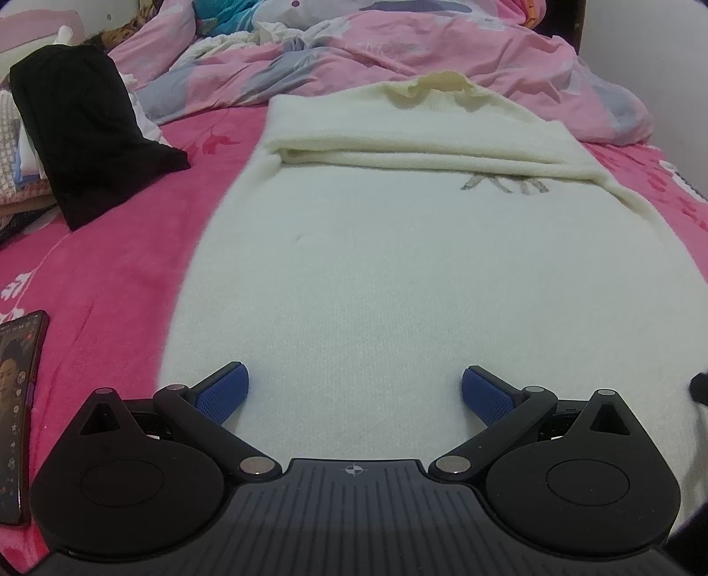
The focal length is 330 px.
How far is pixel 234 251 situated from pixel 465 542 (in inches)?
7.75

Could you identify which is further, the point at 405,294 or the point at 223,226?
the point at 223,226

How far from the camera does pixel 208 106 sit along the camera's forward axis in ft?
1.63

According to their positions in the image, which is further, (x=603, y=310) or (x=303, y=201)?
(x=303, y=201)

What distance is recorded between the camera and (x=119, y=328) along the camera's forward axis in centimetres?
16.4

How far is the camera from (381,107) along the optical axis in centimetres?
42.1

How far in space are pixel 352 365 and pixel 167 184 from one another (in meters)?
0.29

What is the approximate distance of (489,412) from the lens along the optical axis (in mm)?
113

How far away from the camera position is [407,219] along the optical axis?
0.23 meters

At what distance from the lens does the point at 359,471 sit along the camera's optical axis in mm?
62

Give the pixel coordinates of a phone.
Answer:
[17,412]

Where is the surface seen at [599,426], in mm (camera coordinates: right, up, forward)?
(77, -42, 78)

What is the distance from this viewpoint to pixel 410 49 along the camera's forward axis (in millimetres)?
482

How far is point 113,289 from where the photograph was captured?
18.7cm

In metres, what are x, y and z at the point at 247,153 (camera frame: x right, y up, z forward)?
(-0.125, 0.160, 0.347)

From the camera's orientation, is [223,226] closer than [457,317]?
No

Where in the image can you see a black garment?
(83, 133)

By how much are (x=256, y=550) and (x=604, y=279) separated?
25.3cm

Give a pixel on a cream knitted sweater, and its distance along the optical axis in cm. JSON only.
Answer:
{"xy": [398, 275], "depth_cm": 19.2}

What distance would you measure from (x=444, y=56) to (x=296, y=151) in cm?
40.8
